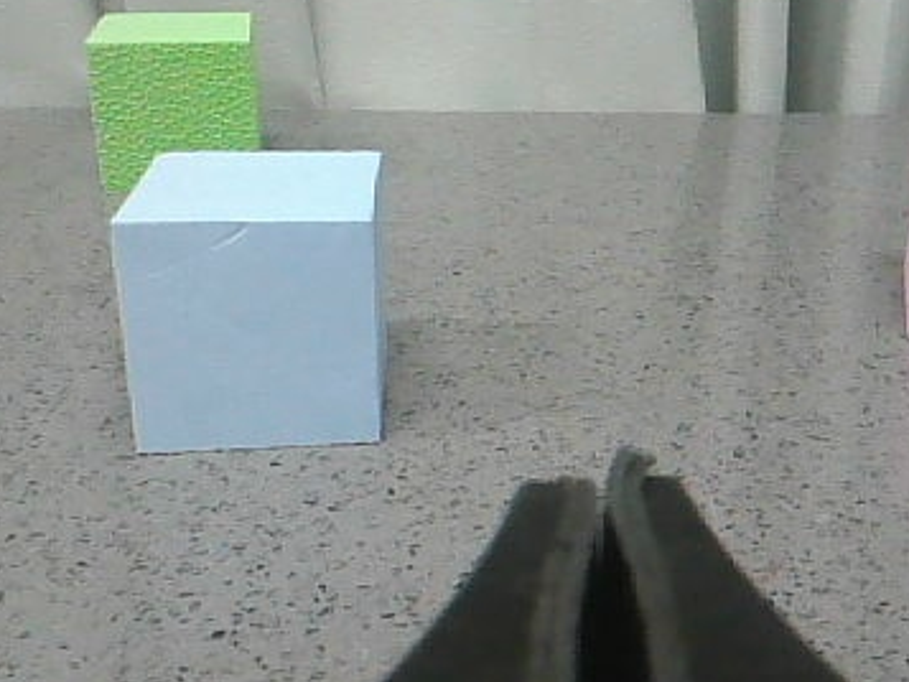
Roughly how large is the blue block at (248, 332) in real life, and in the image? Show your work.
Actual span ≈ 7.9 cm
Edges: (246, 152), (250, 445)
Span in pixels = √((250 - 246)² + (445 - 152)²) = 293 px
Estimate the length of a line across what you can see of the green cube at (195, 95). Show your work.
Actual span ≈ 6.0 cm
Edges: (92, 105), (254, 90)
Span in pixels = √((254 - 92)² + (105 - 90)²) = 163 px
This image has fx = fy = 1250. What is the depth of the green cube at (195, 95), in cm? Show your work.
Distance = focal length × actual span / span in pixels = 1250 × 6.0 / 163 = 46.0 cm
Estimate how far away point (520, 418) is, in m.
0.33
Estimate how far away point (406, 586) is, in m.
0.26
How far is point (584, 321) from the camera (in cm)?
39.3
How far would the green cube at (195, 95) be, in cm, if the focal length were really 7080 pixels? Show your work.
Distance = focal length × actual span / span in pixels = 7080 × 6.0 / 163 = 260.6 cm
